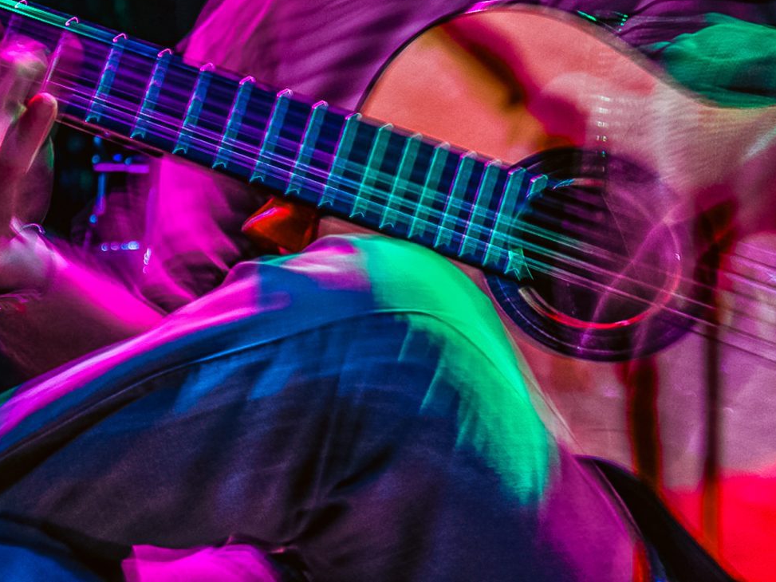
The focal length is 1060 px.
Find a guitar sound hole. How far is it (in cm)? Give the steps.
Pixel: (604, 260)
Endpoints: (558, 149), (644, 354)
Apparent size = sqrt((644 - 558)^2 + (354 - 149)^2) = 222 px
True size: about 13.1 cm
Distance = focal length * true size / apparent size = 1060 * 13.1 / 222 = 62.5 cm
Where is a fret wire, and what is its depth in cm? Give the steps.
Pixel: (506, 215)
Endpoints: (492, 265), (517, 167)
Apparent size = sqrt((517 - 492)^2 + (265 - 167)^2) = 101 px
True size: about 6.0 cm
Distance = focal length * true size / apparent size = 1060 * 6.0 / 101 = 63.0 cm
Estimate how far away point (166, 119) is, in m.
0.645
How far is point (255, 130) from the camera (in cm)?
63.9
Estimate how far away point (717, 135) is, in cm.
63.4
